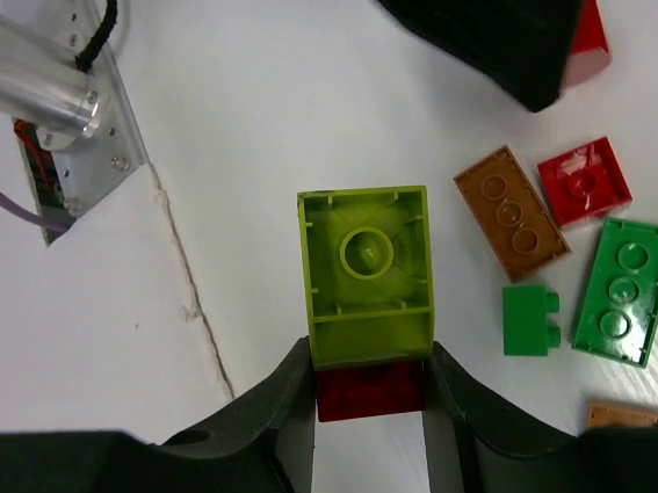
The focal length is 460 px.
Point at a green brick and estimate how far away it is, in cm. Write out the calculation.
Position in the image: (635, 255)
Edge pixels: (608, 357), (644, 224)
Apparent size = √((644 − 608)² + (357 − 224)²) = 138 px
True size ≈ 6.3 cm
Distance = focal length × true size / apparent size = 460 × 6.3 / 138 = 21.0 cm
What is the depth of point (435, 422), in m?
0.11
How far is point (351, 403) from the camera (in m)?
0.13
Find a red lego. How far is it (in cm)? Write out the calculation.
Position in the image: (584, 180)
Edge pixels: (571, 151), (596, 215)
Apparent size = √((596 − 571)² + (215 − 151)²) = 69 px
True size ≈ 3.2 cm
Distance = focal length × true size / apparent size = 460 × 3.2 / 69 = 21.3 cm
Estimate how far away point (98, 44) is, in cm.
35.0
